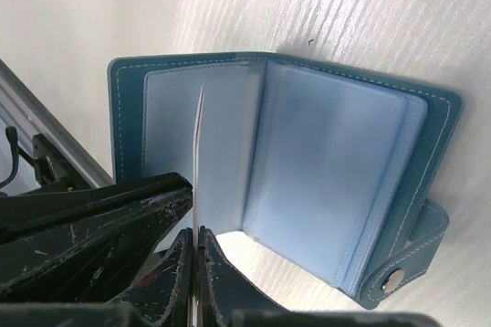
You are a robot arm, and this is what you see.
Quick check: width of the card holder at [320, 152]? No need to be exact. It measures about 13 centimeters.
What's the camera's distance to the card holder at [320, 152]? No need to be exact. The card holder at [320, 152] sits about 16 centimeters away.
